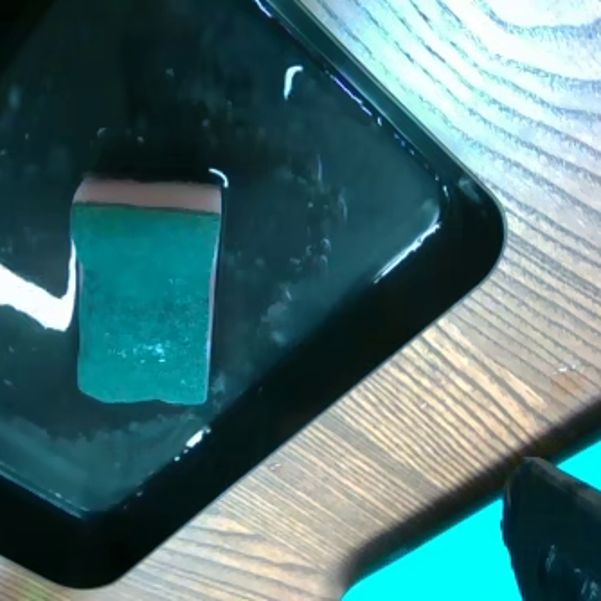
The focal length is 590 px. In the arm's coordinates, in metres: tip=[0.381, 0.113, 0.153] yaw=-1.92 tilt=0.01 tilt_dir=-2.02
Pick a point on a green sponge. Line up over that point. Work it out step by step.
Green sponge: pixel (144, 224)
Where the gripper would land: (218, 211)
Offset right in the image ≈ -0.027 m
Offset up in the image ≈ -0.004 m
Image right, in the arm's axes = (cos(yaw), sin(yaw)) = (cos(-1.92), sin(-1.92)) = (-0.342, -0.940)
Image up, in the arm's axes = (-sin(yaw), cos(yaw)) = (0.940, -0.342)
Move = offset right * image right + offset up * image up = -0.027 * (-0.342, -0.940) + (-0.004) * (0.940, -0.342) = (0.005, 0.027) m
Target = tip + move = (0.381, 0.113) + (0.005, 0.027) = (0.386, 0.140) m
Length of the move = sqrt(0.005^2 + 0.027^2) = 0.027 m
Lined up before the move (within 0.02 m)? 0.027 >= 0.02, so no
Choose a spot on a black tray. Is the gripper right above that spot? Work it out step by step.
Black tray: pixel (141, 67)
Where the gripper would land: (218, 211)
Offset right in the image ≈ -0.029 m
Offset up in the image ≈ 0.047 m
Image right, in the arm's axes = (cos(yaw), sin(yaw)) = (cos(-1.92), sin(-1.92)) = (-0.342, -0.940)
Image up, in the arm's axes = (-sin(yaw), cos(yaw)) = (0.940, -0.342)
Move = offset right * image right + offset up * image up = -0.029 * (-0.342, -0.940) + 0.047 * (0.940, -0.342) = (0.054, 0.011) m
Target = tip + move = (0.381, 0.113) + (0.054, 0.011) = (0.435, 0.124) m
Length of the move = sqrt(0.054^2 + 0.011^2) = 0.055 m
Lined up (within 0.02 m)? 0.055 >= 0.02, so no
